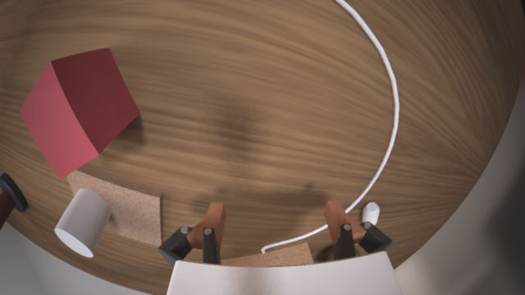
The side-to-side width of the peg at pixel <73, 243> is 0.049 metres.
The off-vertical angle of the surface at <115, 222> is 90°.
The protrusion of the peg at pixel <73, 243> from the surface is 0.058 metres.
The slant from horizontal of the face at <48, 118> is 0°.
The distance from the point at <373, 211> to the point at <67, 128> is 0.288 metres.
